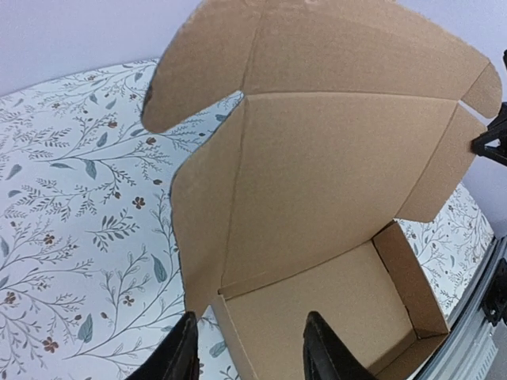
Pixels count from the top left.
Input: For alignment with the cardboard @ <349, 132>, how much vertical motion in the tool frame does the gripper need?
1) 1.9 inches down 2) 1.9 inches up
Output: 2
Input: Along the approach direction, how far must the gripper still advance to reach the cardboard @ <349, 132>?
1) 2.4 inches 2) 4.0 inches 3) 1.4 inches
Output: 2
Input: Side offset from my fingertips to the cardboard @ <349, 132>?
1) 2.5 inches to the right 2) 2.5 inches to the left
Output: 1
